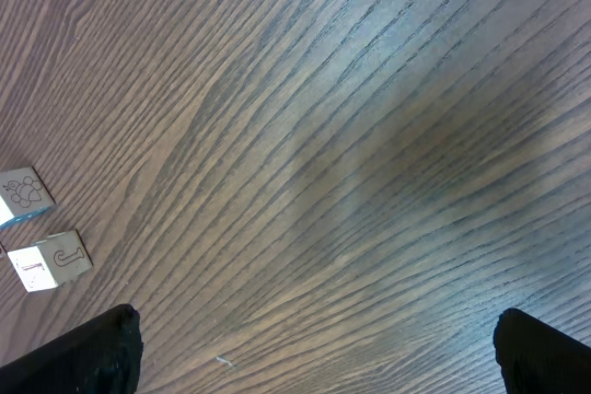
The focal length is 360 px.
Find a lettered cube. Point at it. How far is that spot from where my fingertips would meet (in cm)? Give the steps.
Where the fingertips would meet: pixel (325, 325), depth ≈ 9.5 cm
Lettered cube: pixel (53, 261), depth ≈ 23.5 cm
Ahead = object depth − fingertip depth = 23.5 − 9.5 = 14.0 cm
Right of the fingertips ≈ -18.2 cm
Down from the fingertips ≈ 0.9 cm
Total distance = √(ahead² + right² + down²) = √(14.0² + (-18.2)² + 0.9²) = 23.0 cm
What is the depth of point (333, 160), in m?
0.189
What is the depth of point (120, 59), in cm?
20.3
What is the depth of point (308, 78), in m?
0.179
